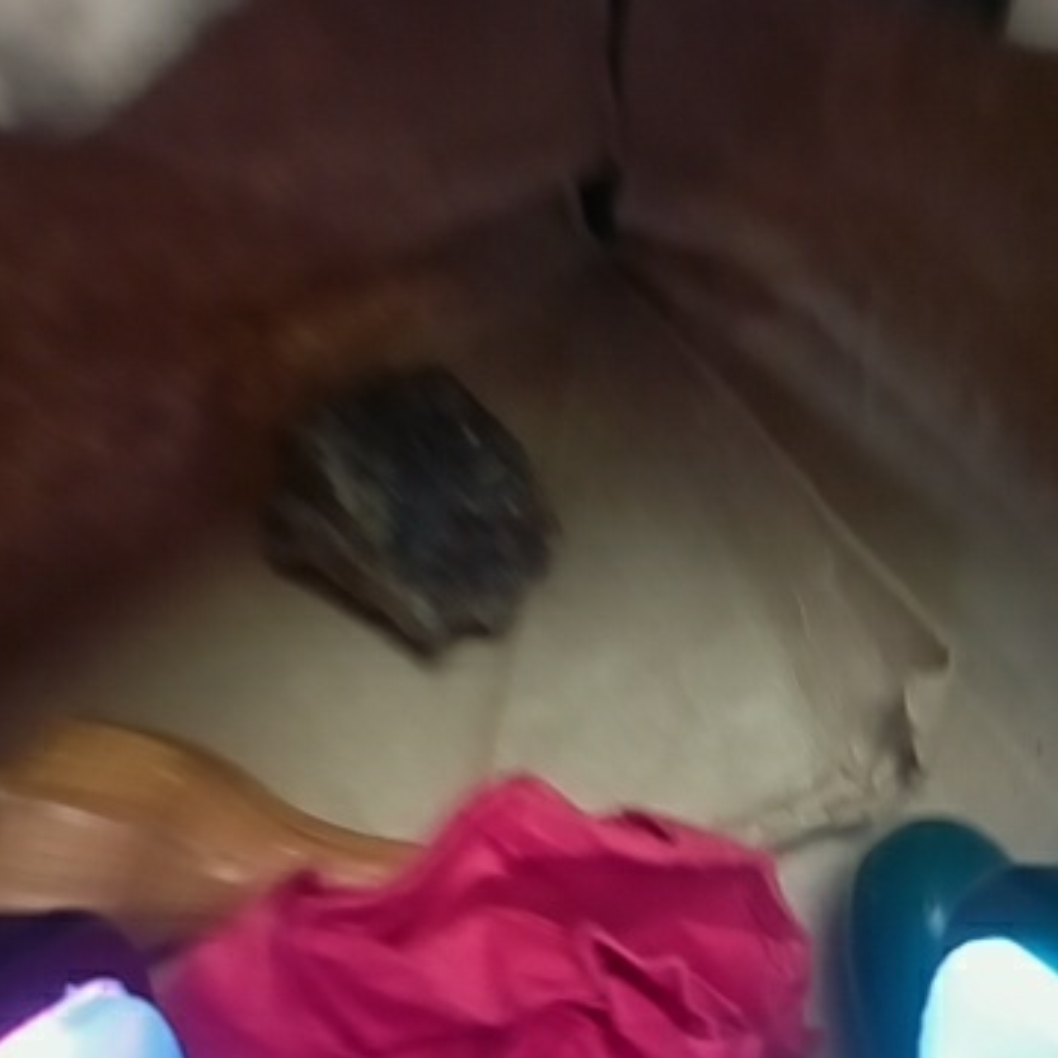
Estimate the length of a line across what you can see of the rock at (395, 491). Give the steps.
Actual span ≈ 3.8 cm
Endpoints: (290, 426), (539, 581)
Span in the image = √((539 - 290)² + (581 - 426)²) = 293 px
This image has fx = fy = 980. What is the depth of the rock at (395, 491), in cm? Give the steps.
Depth = focal length · actual span / span in the image = 980 · 3.8 / 293 = 12.7 cm
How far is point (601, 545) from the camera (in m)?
0.139
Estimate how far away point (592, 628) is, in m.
0.135
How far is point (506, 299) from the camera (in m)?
0.149
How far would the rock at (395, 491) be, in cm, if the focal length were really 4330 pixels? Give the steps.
Depth = focal length · actual span / span in the image = 4330 · 3.8 / 293 = 56.2 cm
